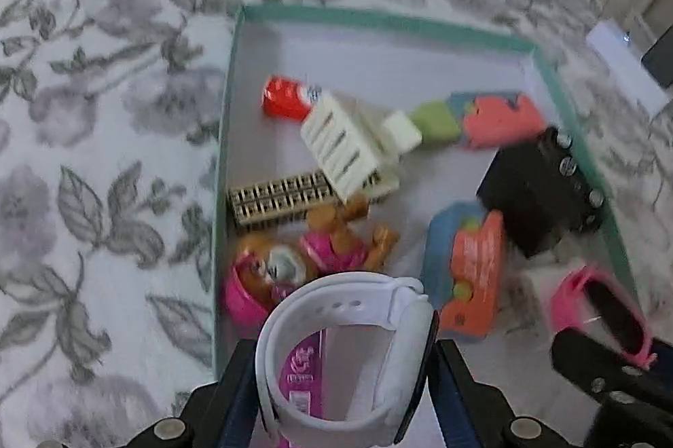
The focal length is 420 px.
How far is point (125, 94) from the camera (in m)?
0.233
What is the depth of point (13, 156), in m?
0.202
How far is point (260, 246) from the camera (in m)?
0.170
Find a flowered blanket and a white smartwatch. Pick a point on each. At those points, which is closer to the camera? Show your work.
Flowered blanket: at (10, 140), depth ≈ 20.5 cm
White smartwatch: at (353, 296), depth ≈ 13.3 cm
Comparison: 13.3 < 20.5
Answer: white smartwatch
